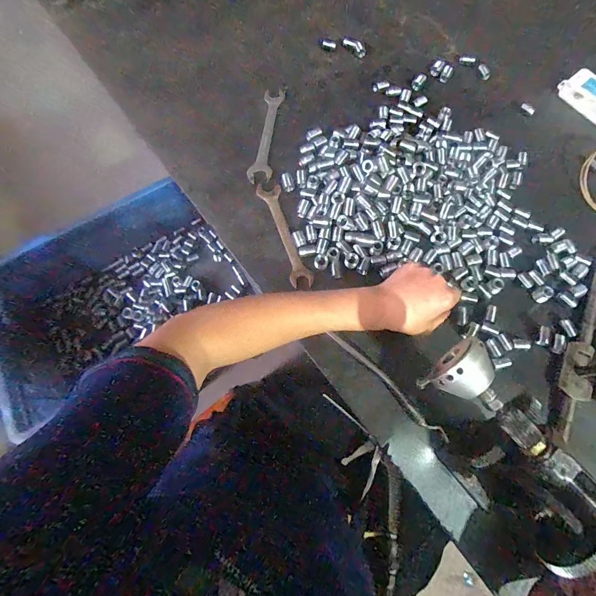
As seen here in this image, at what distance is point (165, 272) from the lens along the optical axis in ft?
2.311

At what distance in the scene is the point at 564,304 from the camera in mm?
441

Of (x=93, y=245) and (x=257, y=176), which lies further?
(x=93, y=245)

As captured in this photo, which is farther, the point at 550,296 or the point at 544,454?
the point at 550,296

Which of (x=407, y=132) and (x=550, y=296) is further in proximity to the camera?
(x=407, y=132)

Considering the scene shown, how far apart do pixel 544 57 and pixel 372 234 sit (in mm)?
482

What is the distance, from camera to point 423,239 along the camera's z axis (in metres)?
0.465

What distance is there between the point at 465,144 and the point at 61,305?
798 mm

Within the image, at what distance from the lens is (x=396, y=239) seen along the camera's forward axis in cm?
46.2

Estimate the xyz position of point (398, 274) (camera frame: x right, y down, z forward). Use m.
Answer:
(0.124, -0.030, 0.393)

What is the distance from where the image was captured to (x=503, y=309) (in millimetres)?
441

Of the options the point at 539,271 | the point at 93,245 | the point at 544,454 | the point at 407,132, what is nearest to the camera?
the point at 544,454

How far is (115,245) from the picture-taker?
685 mm

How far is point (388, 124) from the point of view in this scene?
1.696 feet

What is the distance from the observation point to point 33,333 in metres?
0.673

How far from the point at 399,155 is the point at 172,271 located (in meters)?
0.497

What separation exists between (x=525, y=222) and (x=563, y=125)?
24.0 cm

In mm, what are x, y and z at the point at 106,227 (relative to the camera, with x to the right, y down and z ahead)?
(-360, -139, 649)

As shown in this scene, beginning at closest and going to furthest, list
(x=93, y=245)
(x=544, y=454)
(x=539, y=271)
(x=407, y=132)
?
(x=544, y=454) → (x=539, y=271) → (x=407, y=132) → (x=93, y=245)

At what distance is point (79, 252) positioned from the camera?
0.662m

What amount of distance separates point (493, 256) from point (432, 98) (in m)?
0.303

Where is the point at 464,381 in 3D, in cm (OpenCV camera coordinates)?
(13.4, 6.5, 26.1)

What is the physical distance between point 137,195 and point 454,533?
71.6cm
